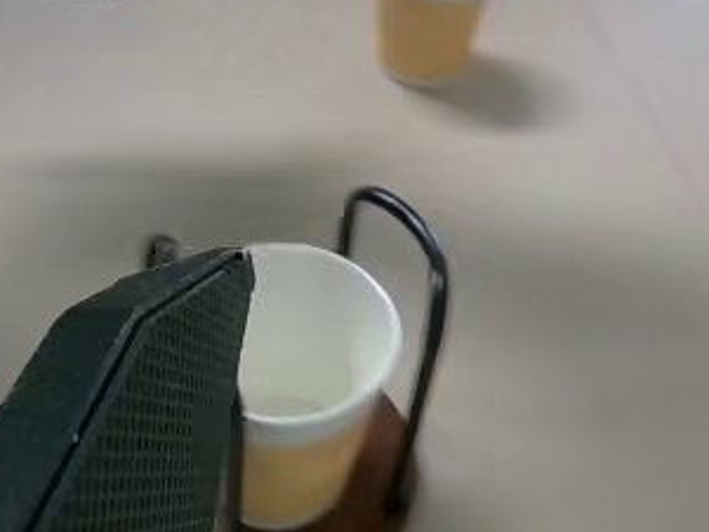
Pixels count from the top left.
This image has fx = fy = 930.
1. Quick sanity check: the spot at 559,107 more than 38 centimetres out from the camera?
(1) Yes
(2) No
(1)
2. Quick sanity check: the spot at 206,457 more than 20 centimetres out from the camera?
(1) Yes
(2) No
(2)
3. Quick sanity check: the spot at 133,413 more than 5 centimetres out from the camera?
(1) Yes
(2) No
(1)
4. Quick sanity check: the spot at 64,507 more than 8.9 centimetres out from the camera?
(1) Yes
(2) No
(2)
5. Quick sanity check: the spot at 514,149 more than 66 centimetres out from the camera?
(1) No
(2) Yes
(1)
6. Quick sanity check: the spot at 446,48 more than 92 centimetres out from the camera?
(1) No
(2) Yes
(1)
